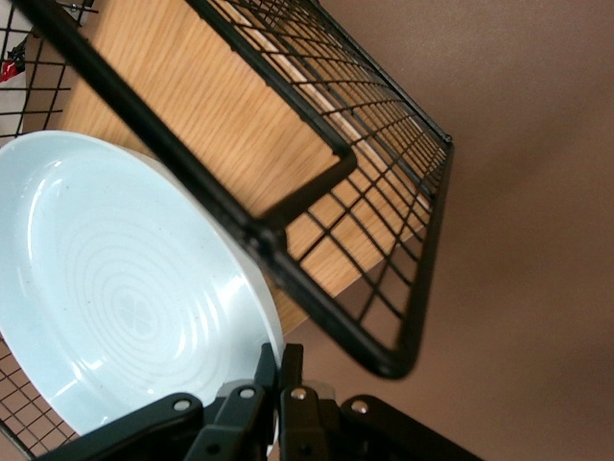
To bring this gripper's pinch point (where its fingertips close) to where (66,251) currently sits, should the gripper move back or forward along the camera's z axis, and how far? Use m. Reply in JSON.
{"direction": "forward", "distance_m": 0.025}

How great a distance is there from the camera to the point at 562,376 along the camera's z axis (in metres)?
0.30

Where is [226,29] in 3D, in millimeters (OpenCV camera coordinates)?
(-21, -52, 94)

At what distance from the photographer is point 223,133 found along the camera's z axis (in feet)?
0.49

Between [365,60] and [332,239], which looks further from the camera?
[365,60]

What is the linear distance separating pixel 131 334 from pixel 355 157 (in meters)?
0.16

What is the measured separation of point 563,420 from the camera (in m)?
0.31

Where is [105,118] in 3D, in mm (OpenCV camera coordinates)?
(-94, -52, 169)

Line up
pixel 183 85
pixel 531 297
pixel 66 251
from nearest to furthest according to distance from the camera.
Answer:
pixel 183 85 < pixel 66 251 < pixel 531 297

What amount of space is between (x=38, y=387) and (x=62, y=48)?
0.22 metres

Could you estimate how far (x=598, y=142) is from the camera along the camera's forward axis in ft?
0.78

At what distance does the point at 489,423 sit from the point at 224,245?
328 millimetres

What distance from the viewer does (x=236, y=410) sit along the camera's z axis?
110 millimetres

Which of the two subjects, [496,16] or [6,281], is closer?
[6,281]

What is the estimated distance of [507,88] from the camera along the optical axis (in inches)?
9.65

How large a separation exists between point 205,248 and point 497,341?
0.27 meters

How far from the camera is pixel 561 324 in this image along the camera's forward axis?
28.3 cm

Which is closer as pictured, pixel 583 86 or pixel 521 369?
pixel 583 86

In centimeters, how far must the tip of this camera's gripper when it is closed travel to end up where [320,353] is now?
23.2

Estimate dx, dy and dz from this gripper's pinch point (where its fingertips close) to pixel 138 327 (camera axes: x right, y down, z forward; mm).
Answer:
(-77, -10, 26)

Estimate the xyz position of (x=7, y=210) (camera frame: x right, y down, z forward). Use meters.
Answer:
(-0.148, -0.010, 0.180)

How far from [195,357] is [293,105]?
137mm

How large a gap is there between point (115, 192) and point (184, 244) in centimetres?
3.8

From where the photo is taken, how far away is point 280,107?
0.14 metres

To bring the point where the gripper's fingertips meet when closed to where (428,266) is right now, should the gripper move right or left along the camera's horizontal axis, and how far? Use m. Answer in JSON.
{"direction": "right", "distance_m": 0.038}

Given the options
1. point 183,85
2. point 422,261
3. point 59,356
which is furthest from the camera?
point 59,356

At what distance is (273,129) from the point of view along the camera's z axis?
0.14 meters
